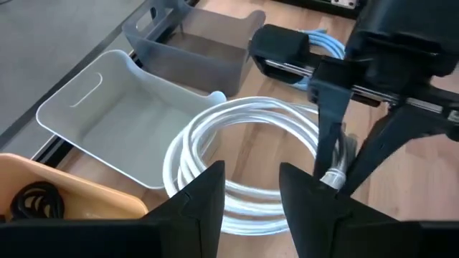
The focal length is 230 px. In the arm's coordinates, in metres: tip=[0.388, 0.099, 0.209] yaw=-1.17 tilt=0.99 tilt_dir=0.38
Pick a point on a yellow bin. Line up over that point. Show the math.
Yellow bin: at (93, 201)
Spot straight below the gripper: (244, 213)
Offset right in the picture ≈ -0.178 m
Offset up in the picture ≈ 0.052 m
Picture right, in the arm's axes = (cos(yaw), sin(yaw)) = (cos(-1.17), sin(-1.17)) = (0.390, -0.921)
Picture up, in the arm's axes = (-sin(yaw), cos(yaw)) = (0.921, 0.390)
Move = offset right × picture right + offset up × picture up = -0.178 × (0.390, -0.921) + 0.052 × (0.921, 0.390) = (-0.022, 0.184) m
Target = tip + move = (0.388, 0.099) + (-0.022, 0.184) = (0.366, 0.283) m
Length of the move = √((-0.022)² + 0.184²) = 0.185 m
Lined up before moving (within 0.02 m)? 0.185 ≥ 0.02, so no
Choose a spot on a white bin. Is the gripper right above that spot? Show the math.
White bin: at (118, 112)
Spot straight below the gripper: (244, 213)
Offset right in the picture ≈ -0.186 m
Offset up in the picture ≈ 0.195 m
Picture right, in the arm's axes = (cos(yaw), sin(yaw)) = (cos(-1.17), sin(-1.17)) = (0.390, -0.921)
Picture up, in the arm's axes = (-sin(yaw), cos(yaw)) = (0.921, 0.390)
Move = offset right × picture right + offset up × picture up = -0.186 × (0.390, -0.921) + 0.195 × (0.921, 0.390) = (0.107, 0.247) m
Target = tip + move = (0.388, 0.099) + (0.107, 0.247) = (0.495, 0.346) m
Length of the move = √(0.107² + 0.247²) = 0.269 m
Lined up (within 0.02 m)? 0.269 ≥ 0.02, so no
